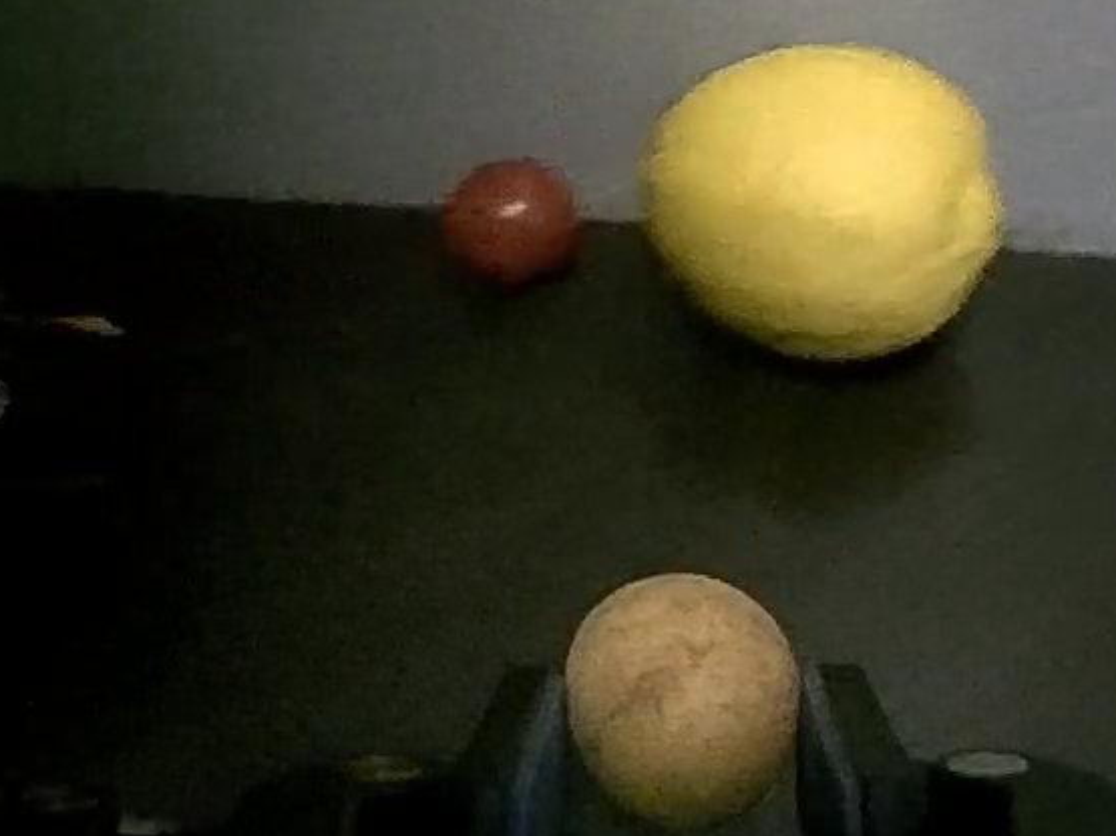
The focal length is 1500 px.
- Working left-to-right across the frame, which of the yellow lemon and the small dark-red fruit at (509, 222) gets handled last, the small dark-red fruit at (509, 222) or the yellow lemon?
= the yellow lemon
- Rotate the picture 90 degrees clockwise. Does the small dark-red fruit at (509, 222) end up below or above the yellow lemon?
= above
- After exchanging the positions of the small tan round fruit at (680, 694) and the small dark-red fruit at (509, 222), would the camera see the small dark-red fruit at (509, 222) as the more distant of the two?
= no
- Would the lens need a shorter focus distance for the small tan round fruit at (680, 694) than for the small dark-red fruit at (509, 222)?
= yes
